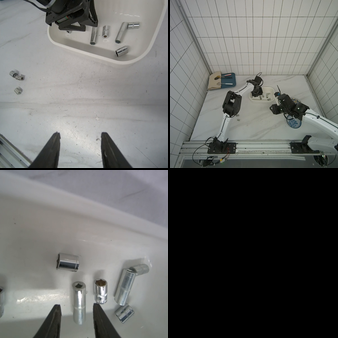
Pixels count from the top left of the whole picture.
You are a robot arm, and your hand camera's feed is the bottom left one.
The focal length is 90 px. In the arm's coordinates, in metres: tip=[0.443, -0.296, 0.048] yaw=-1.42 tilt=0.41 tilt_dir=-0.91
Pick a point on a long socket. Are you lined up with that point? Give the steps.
Long socket: pixel (79, 297)
Spot straight below the gripper: (67, 293)
Offset right in the picture ≈ 0.014 m
Offset up in the picture ≈ -0.004 m
Picture right, in the arm's axes = (cos(yaw), sin(yaw)) = (cos(-1.42), sin(-1.42)) = (0.150, -0.989)
Picture up, in the arm's axes = (-sin(yaw), cos(yaw)) = (0.989, 0.150)
Move = offset right × picture right + offset up × picture up = 0.014 × (0.150, -0.989) + (-0.004) × (0.989, 0.150) = (-0.002, -0.014) m
New position = tip + move = (0.443, -0.296) + (-0.002, -0.014) = (0.441, -0.310) m
Length of the move = √((-0.002)² + (-0.014)²) = 0.014 m
Lined up (within 0.02 m)? 0.014 < 0.02, so yes
